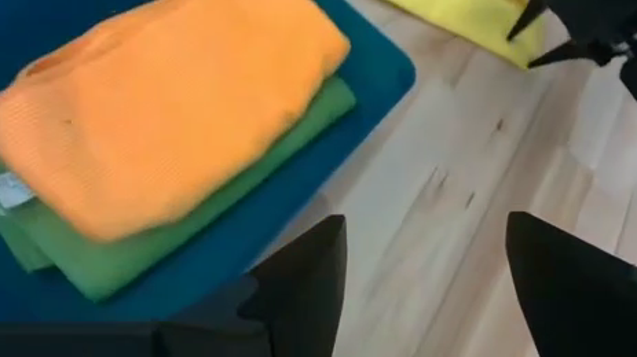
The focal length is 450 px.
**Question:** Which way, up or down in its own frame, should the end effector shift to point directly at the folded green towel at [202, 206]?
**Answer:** The gripper should go down.

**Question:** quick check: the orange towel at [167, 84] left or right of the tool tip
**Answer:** Left, that's it.

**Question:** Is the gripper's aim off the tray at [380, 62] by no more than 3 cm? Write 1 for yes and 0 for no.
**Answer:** 1

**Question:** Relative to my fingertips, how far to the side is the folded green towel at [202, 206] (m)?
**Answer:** Looks like 0.116 m left.

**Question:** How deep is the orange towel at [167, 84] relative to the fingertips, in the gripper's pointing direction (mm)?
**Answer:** That'd be 141 mm.

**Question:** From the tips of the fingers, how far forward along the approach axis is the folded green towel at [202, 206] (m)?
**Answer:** 0.136 m in the pointing direction.

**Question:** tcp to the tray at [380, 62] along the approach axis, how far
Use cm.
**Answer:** 21.7 cm from the fingertips.

